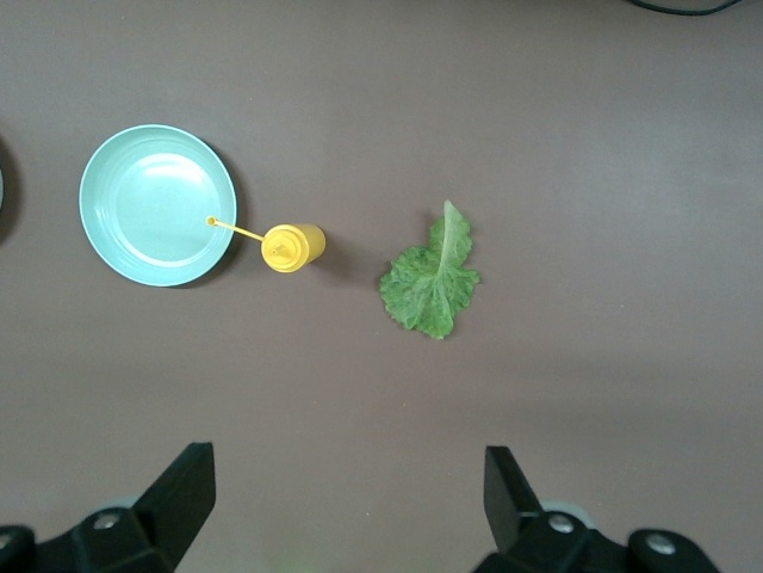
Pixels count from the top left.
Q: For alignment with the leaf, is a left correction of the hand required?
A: nope
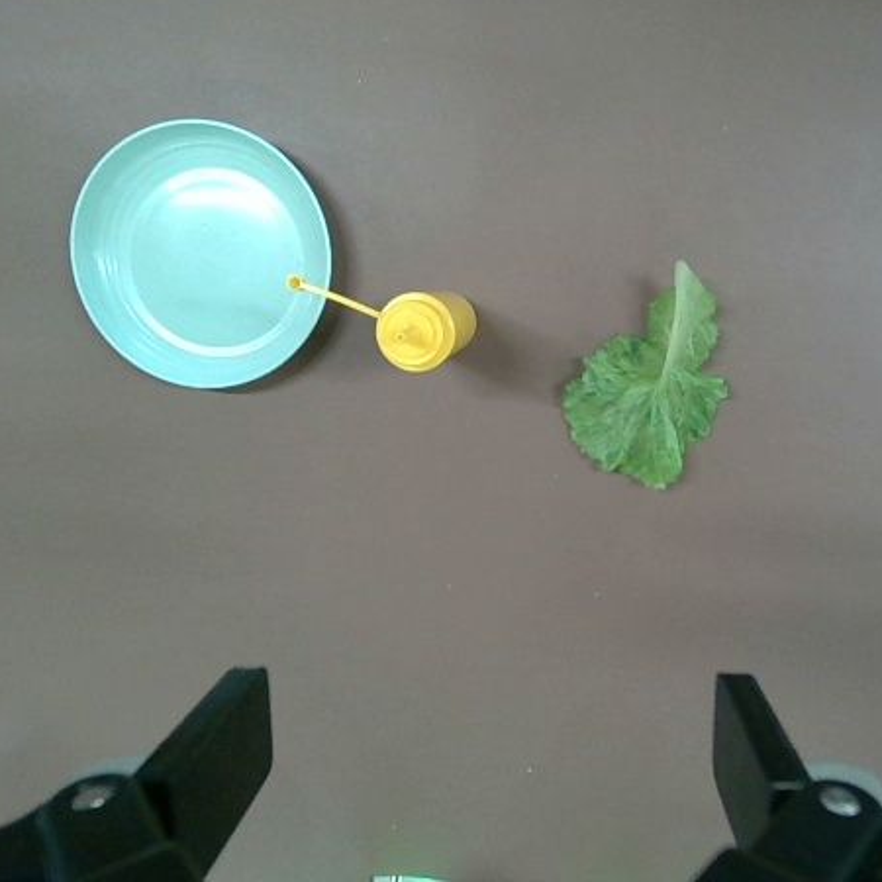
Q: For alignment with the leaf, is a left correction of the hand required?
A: nope
